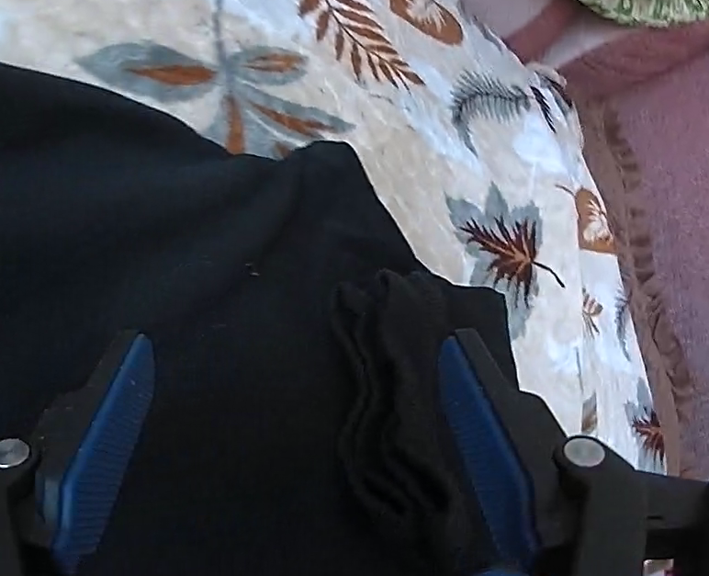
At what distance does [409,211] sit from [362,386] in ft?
0.519

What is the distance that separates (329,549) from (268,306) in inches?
3.60

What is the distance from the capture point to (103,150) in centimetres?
15.5

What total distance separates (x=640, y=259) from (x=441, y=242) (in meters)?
0.585

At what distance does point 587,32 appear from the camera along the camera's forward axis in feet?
2.657

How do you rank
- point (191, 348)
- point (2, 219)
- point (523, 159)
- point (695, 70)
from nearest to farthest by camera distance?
point (2, 219), point (191, 348), point (523, 159), point (695, 70)

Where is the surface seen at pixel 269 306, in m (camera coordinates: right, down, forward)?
(-0.031, 0.007, 0.203)

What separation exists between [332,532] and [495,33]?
0.757m

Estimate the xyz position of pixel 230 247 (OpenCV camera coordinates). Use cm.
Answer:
(-4.3, -1.4, 19.3)

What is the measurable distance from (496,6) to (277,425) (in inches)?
28.48

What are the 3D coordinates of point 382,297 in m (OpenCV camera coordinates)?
(0.012, 0.004, 0.242)

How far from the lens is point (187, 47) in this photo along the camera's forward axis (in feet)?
0.786

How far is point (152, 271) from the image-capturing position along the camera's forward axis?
164 millimetres

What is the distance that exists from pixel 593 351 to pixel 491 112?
265mm

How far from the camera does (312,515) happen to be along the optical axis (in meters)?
0.185

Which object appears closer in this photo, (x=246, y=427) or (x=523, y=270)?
(x=246, y=427)

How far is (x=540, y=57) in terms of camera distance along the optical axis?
0.845 meters

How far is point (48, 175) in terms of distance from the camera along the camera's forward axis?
137mm

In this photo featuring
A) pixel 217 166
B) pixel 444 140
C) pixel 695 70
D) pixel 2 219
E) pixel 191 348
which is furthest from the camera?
pixel 695 70

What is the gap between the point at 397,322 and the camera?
239 mm

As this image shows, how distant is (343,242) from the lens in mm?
253

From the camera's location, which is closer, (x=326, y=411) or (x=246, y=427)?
(x=246, y=427)

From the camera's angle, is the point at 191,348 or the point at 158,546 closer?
the point at 158,546
